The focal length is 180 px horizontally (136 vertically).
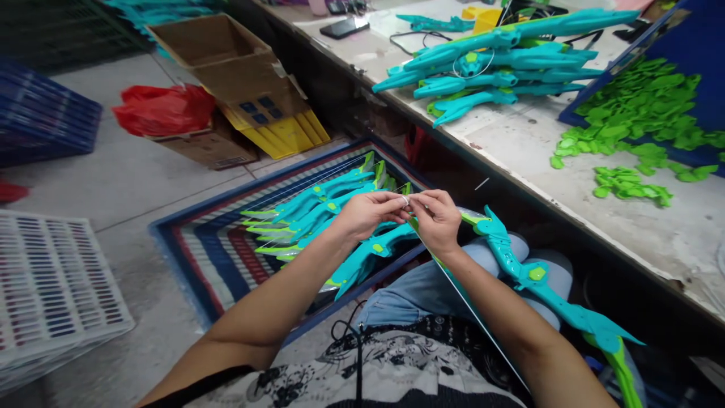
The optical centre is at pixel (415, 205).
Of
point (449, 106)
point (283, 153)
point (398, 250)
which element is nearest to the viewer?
point (449, 106)

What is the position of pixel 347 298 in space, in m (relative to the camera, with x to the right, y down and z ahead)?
(-0.193, 0.352, 0.513)

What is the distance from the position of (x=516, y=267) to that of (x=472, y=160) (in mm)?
327

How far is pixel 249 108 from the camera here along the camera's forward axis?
752mm

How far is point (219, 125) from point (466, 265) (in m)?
1.311

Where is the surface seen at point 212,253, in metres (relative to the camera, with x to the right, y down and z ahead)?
(-0.716, 0.228, 0.637)

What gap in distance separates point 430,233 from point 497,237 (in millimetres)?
236

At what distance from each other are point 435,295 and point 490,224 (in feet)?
0.763

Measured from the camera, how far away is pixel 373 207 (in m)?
0.246

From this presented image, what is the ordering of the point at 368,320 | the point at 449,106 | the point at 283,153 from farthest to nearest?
1. the point at 283,153
2. the point at 449,106
3. the point at 368,320

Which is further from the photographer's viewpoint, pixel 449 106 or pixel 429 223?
pixel 449 106

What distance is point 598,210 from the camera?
359mm

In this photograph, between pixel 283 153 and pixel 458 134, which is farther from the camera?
pixel 283 153

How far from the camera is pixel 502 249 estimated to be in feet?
1.299

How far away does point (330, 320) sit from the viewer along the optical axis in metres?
0.798

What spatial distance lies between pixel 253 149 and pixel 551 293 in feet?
5.132

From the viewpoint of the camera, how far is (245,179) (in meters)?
1.086

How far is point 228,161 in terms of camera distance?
1.016 metres

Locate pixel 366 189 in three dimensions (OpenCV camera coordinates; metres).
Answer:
(-0.190, -0.077, 0.711)

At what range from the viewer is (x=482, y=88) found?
0.460 m

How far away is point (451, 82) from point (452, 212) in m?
0.391

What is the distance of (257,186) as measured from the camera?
649mm

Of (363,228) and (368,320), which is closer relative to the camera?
(363,228)
